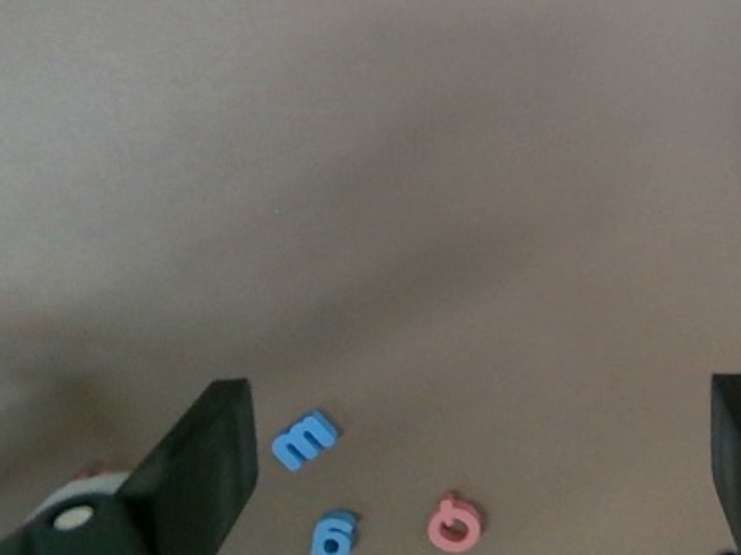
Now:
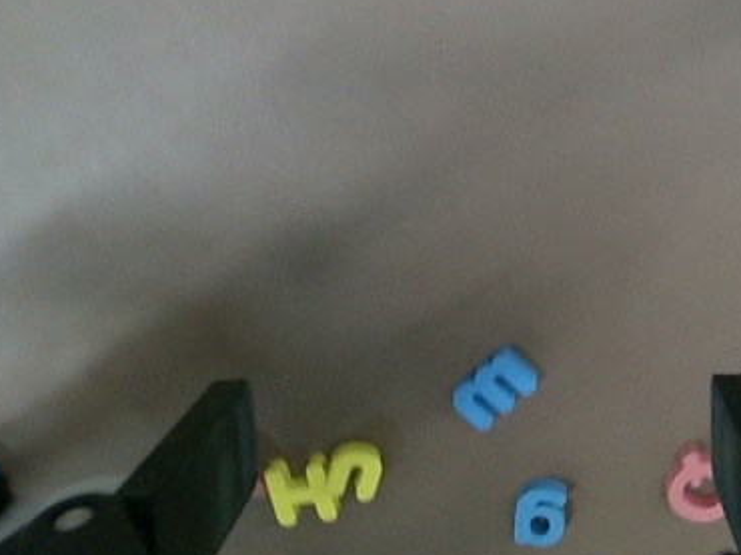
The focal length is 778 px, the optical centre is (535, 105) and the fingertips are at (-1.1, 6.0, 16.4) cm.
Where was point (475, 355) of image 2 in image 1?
[291, 415]
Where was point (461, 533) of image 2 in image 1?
[271, 548]
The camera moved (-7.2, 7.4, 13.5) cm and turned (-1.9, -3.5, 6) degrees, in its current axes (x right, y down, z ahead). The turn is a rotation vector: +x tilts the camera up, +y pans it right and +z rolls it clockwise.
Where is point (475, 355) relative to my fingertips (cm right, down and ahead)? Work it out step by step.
In image 1: (291, 415)
Lens distortion: small
With the camera's turn undone = (291, 415) rotated by (1.9, 3.5, -6) degrees = (376, 402)
Shift in x = 376 - 475 = -99 px
Pixels from centre = 376 - 535 = -159 px
Depth = (focal length * move right - pixels from centre * move ahead) / shift = (778 * (-7.2) - (-159) * 13.5) / (-99) = (-5601.6 - (-2146.5)) / (-99) = -3455.1 / (-99) = 34.9 cm
Right of the camera = (x - centre x) * depth / focal length = (475 - 535) * 34.9 / 778 = -2.7 cm
Down from the camera = (y - centre y) * depth / focal length = (355 - 105) * 34.9 / 778 = 11.2 cm
Offset = (right, down, depth) - fingertips = (-2.7, 11.2, 34.9) - (-1.1, 6.0, 16.4) = (-1.6, 5.2, 18.5) cm
Between the fingers? no
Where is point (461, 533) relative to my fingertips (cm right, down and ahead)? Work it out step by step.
In image 1: (271, 548)
Lens distortion: small
With the camera's turn undone = (271, 548) rotated by (1.9, 3.5, -6) degrees = (372, 529)
Shift in x = 372 - 461 = -89 px
Pixels from centre = 372 - 535 = -163 px
Depth = (focal length * move right - pixels from centre * move ahead) / shift = (778 * (-7.2) - (-163) * 13.5) / (-89) = (-5601.6 - (-2200.5)) / (-89) = -3401.1 / (-89) = 38.2 cm
Right of the camera ~ -3.6 cm
Down from the camera ~ 21.3 cm
Offset = (right, down, depth) - fingertips = (-3.6, 21.3, 38.2) - (-1.1, 6.0, 16.4) = (-2.5, 15.3, 21.8) cm
Between the fingers? no
